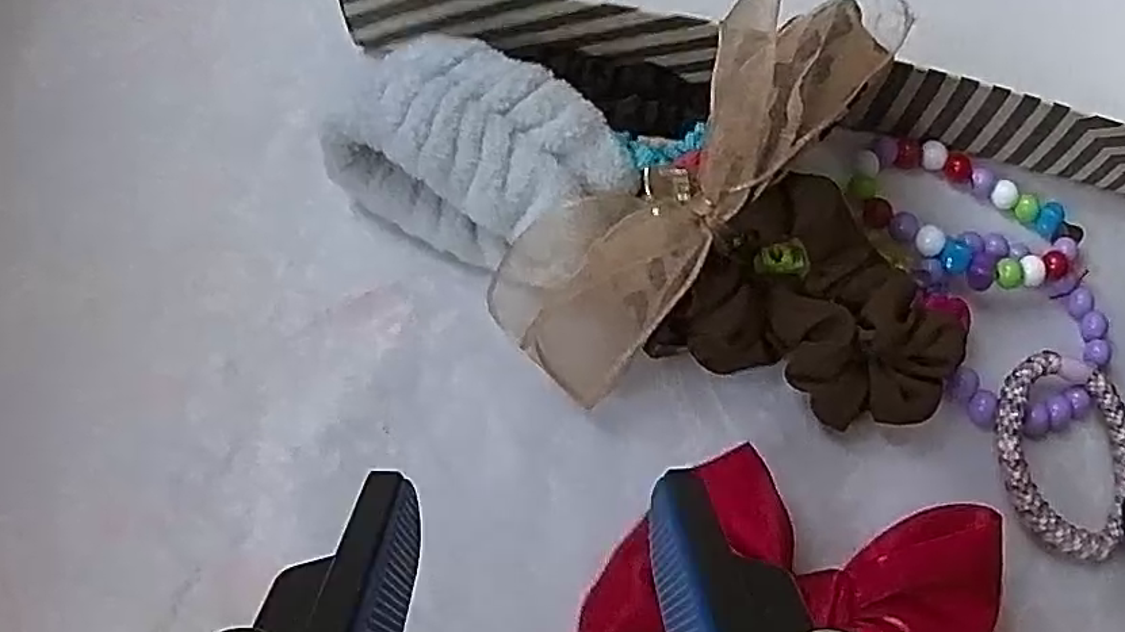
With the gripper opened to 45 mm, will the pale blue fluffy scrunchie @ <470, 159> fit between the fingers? no
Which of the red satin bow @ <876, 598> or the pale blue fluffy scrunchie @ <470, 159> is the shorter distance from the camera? red satin bow
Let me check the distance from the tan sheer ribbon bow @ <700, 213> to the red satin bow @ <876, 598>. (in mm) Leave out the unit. 101
